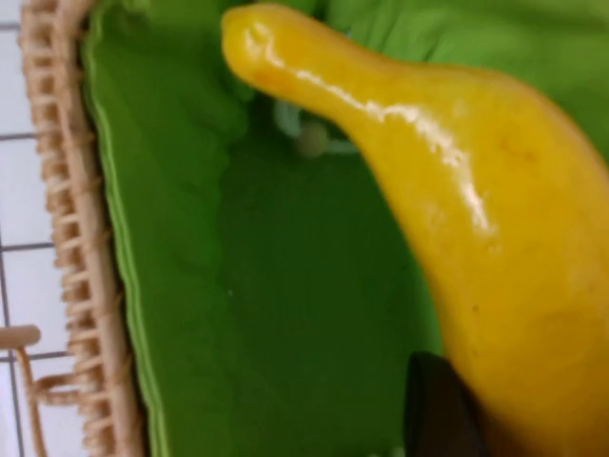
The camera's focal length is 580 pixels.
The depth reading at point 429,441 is 8.4 cm.
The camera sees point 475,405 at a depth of 10.9 cm.
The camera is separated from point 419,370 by 10.7 cm.
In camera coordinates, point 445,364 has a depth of 10.8 cm.
